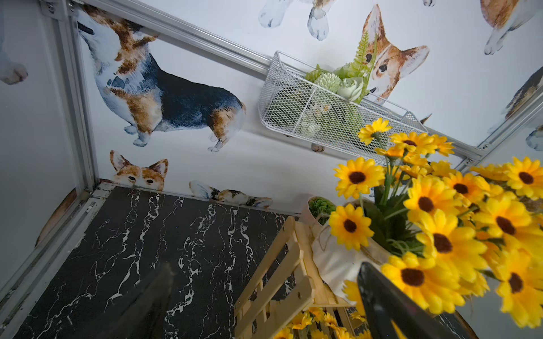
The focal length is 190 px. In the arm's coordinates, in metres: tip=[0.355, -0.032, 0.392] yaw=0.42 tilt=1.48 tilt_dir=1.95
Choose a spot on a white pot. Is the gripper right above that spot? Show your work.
White pot: pixel (338, 262)
Going straight down, the gripper lands: below the picture
Error right in the picture: about 0.109 m
Error up in the picture: about 0.066 m
Picture right, in the arm's axes = (cos(yaw), sin(yaw)) = (cos(0.42), sin(0.42)) = (0.913, 0.408)
Picture up, in the arm's axes = (-sin(yaw), cos(yaw)) = (-0.408, 0.913)
Move = error right * picture right + error up * picture up = 0.109 * (0.913, 0.408) + 0.066 * (-0.408, 0.913) = (0.073, 0.105) m
Target = tip + move = (0.355, -0.032) + (0.073, 0.105) = (0.428, 0.073) m
Length of the move = sqrt(0.073^2 + 0.105^2) = 0.128 m
Lined up (within 0.02 m)? 0.128 >= 0.02, so no
